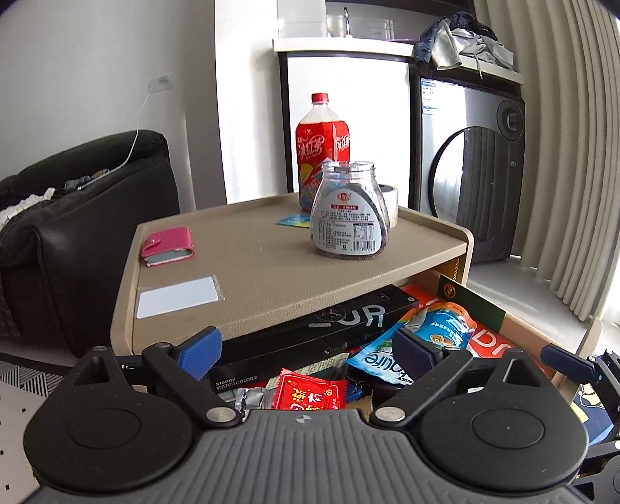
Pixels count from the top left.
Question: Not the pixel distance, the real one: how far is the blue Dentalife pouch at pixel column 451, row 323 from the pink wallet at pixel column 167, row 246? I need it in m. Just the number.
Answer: 0.369

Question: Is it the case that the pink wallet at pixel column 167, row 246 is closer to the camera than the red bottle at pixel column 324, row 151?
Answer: Yes

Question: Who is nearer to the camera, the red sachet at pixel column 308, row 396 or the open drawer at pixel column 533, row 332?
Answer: red sachet

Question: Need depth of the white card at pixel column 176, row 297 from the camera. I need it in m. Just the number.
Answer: 0.275

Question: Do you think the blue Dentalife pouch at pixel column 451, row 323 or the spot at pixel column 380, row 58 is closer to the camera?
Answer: blue Dentalife pouch at pixel column 451, row 323

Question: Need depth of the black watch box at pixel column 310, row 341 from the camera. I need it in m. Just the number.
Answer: 0.286

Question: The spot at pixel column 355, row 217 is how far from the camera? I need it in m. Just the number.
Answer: 0.310

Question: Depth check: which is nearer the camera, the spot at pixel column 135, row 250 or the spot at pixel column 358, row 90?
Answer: spot at pixel column 135, row 250

